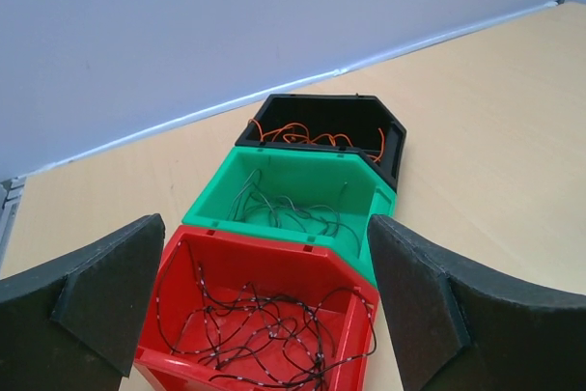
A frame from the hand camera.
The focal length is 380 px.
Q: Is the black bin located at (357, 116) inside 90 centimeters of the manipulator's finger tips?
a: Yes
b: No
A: a
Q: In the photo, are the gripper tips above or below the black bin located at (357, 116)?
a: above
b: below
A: b
